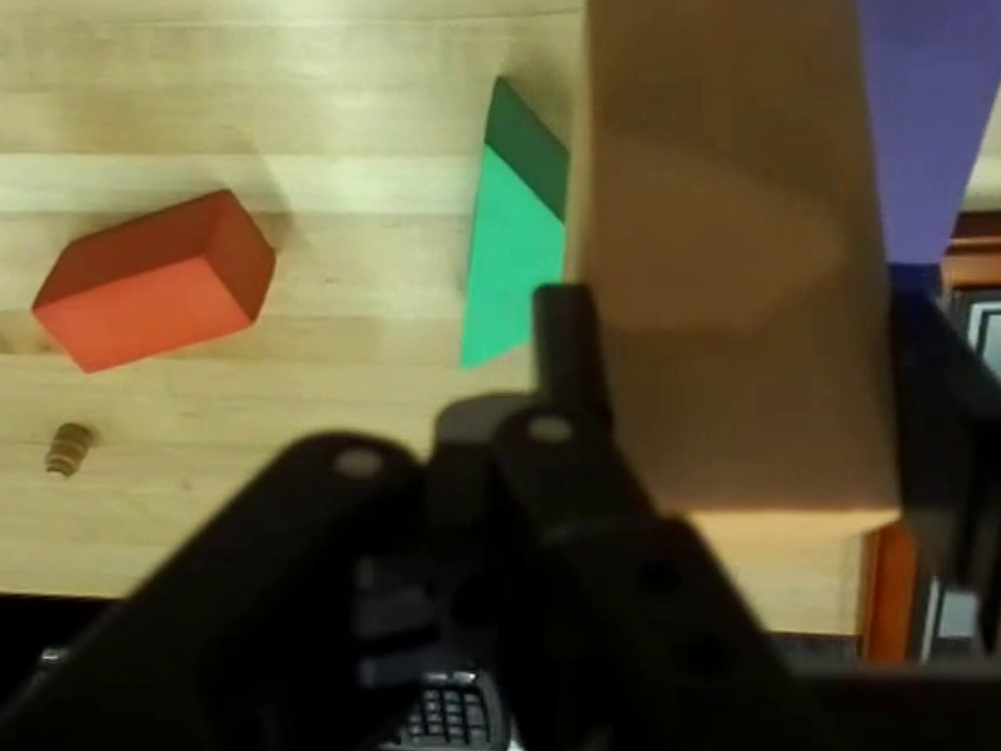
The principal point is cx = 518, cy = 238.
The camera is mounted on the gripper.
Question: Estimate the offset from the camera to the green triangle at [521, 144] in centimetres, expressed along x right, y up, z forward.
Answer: 0.3, 2.8, 39.7

